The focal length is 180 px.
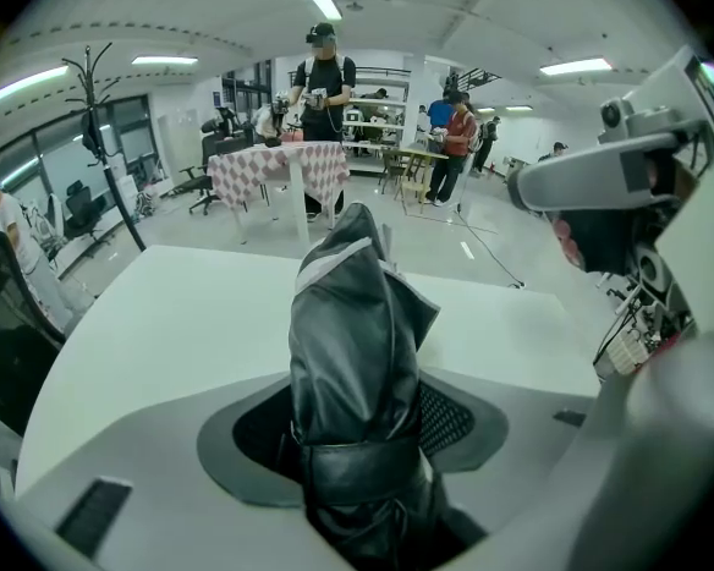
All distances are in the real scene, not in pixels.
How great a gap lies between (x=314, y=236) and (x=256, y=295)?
5.201 ft

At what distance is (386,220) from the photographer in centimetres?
201.3

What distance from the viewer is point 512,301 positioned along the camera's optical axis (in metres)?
0.167

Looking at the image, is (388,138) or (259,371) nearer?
(259,371)

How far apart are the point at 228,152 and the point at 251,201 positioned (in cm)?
147.5

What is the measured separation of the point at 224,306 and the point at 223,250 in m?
1.736

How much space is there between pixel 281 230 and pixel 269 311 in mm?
1786

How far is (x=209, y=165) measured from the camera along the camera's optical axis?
968 mm

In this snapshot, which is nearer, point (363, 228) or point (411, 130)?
point (363, 228)

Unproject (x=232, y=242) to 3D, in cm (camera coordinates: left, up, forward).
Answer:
(118.1, 40.4, 152.8)

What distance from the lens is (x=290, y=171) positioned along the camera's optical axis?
0.923 m

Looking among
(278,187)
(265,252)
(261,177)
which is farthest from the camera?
(278,187)

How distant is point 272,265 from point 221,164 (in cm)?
139.1

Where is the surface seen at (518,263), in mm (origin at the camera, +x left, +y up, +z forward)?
(-1717, 220, 1596)

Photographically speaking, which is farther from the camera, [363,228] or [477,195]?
[477,195]

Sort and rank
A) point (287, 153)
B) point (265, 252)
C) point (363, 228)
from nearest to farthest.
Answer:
1. point (363, 228)
2. point (287, 153)
3. point (265, 252)

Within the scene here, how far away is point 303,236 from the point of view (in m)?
1.251

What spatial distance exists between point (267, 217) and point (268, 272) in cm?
210.0

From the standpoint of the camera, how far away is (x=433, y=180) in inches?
90.57

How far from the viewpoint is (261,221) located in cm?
182.0

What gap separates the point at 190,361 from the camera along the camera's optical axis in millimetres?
110

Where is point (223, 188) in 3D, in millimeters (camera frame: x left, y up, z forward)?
(992, 715, 1085)

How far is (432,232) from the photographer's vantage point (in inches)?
74.64
